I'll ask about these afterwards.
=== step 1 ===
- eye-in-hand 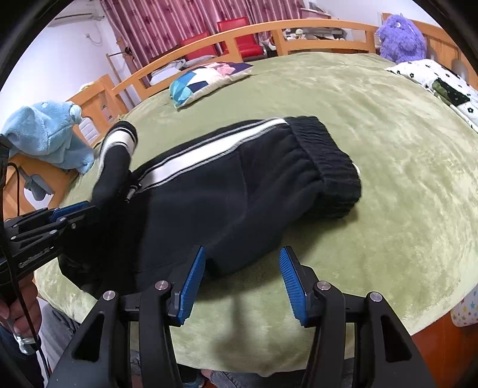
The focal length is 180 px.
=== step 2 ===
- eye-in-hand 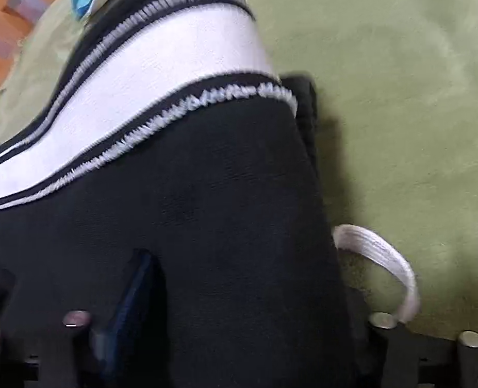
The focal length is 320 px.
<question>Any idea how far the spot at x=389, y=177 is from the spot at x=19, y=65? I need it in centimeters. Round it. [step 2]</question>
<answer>A straight line from the spot at x=389, y=177 to the spot at x=19, y=65 would be 119 cm long.</answer>
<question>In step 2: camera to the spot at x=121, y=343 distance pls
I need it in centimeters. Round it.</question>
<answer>The distance between the lens and the spot at x=121, y=343 is 7 cm.</answer>
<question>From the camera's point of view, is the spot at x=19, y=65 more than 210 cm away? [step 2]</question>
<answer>No</answer>
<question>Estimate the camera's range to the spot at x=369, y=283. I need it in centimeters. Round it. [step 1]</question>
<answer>Seen from the camera, the spot at x=369, y=283 lies at a depth of 13 cm.</answer>
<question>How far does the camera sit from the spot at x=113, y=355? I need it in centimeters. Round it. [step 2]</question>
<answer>The camera depth at the spot at x=113, y=355 is 7 cm.</answer>
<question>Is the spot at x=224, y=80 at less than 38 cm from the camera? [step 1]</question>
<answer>No</answer>
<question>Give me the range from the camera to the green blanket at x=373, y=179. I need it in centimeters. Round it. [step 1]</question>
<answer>Measured from the camera, the green blanket at x=373, y=179 is 20 cm away.</answer>
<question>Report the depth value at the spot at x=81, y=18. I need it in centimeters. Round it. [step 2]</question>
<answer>The spot at x=81, y=18 appears at a camera distance of 45 cm.</answer>
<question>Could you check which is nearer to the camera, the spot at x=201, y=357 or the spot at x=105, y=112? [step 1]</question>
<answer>Between the spot at x=105, y=112 and the spot at x=201, y=357, the nearer to the camera turns out to be the spot at x=201, y=357.</answer>
